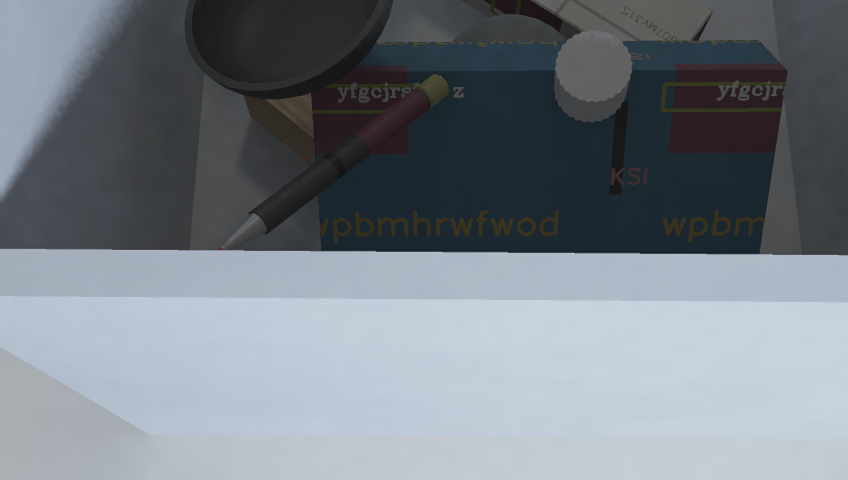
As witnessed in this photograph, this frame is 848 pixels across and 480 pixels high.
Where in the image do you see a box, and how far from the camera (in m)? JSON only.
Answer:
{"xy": [552, 162], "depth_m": 0.396}

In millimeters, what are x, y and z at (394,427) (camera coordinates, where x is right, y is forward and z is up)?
(-12, 421, -76)

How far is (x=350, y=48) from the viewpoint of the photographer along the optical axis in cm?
34.7

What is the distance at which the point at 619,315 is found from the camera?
24.9 cm

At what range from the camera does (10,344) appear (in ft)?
0.925

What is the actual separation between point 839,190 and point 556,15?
143 mm

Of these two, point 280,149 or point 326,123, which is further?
point 280,149

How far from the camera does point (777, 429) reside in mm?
420

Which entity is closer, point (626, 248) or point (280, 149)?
point (626, 248)

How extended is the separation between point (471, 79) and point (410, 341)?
5.42 inches

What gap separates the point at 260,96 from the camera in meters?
0.357

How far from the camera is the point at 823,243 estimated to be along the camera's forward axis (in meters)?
0.444

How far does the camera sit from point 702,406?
36.9 centimetres

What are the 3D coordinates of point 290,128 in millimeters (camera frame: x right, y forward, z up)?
(-59, 455, 49)

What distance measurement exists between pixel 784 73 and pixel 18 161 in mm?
264

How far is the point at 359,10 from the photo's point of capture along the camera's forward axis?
381 mm

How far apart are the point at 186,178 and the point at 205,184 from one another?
1.8 centimetres
